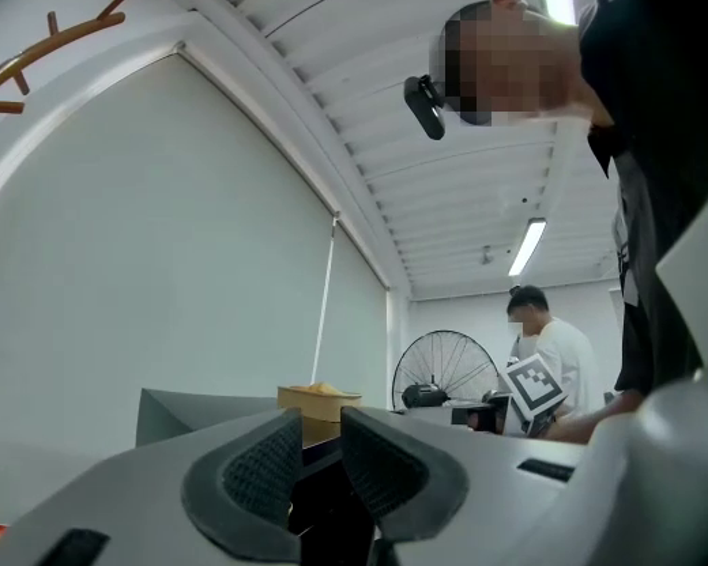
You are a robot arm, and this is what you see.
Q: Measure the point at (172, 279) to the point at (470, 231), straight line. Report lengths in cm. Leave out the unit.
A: 289.8
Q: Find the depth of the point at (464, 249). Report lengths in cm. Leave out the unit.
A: 275.5
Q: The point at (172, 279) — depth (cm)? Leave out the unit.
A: 56.9
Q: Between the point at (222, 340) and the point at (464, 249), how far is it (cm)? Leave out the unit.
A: 299.8
